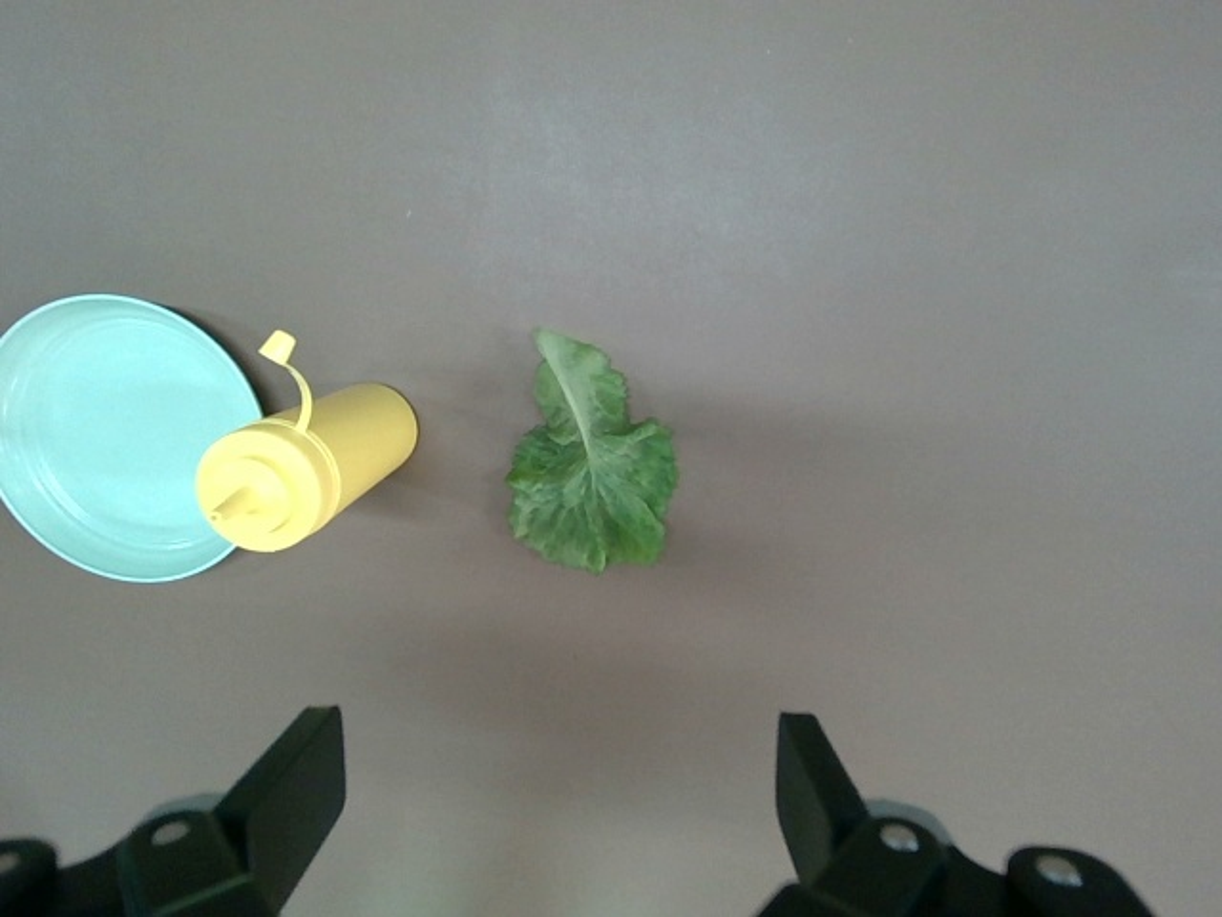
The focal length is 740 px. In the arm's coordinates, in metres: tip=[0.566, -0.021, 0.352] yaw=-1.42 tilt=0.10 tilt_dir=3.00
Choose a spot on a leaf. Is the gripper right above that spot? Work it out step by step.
Leaf: at (592, 478)
Where the gripper would land: (609, 444)
Error right in the image ≈ -0.012 m
Error up in the image ≈ -0.024 m
Image right, in the arm's axes = (cos(yaw), sin(yaw)) = (cos(-1.42), sin(-1.42)) = (0.150, -0.989)
Image up, in the arm's axes = (-sin(yaw), cos(yaw)) = (0.989, 0.150)
Move = error right × image right + error up × image up = -0.012 × (0.150, -0.989) + (-0.024) × (0.989, 0.150) = (-0.026, 0.008) m
Target = tip + move = (0.566, -0.021) + (-0.026, 0.008) = (0.540, -0.013) m
Distance to move = √((-0.026)² + 0.008²) = 0.027 m
Lined up (within 0.02 m)? 0.027 ≥ 0.02, so no
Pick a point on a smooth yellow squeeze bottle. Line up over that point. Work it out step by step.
Smooth yellow squeeze bottle: at (287, 472)
Where the gripper would land: (609, 444)
Error right in the image ≈ -0.149 m
Error up in the image ≈ 0.016 m (measured in the arm's xy plane; from this camera angle, the point appears below the landing spot)
Image right, in the arm's axes = (cos(yaw), sin(yaw)) = (cos(-1.42), sin(-1.42)) = (0.150, -0.989)
Image up, in the arm's axes = (-sin(yaw), cos(yaw)) = (0.989, 0.150)
Move = error right × image right + error up × image up = -0.149 × (0.150, -0.989) + 0.016 × (0.989, 0.150) = (-0.007, 0.150) m
Target = tip + move = (0.566, -0.021) + (-0.007, 0.150) = (0.559, 0.129) m
Distance to move = √((-0.007)² + 0.150²) = 0.150 m
Already lined up (within 0.02 m)? 0.150 ≥ 0.02, so no
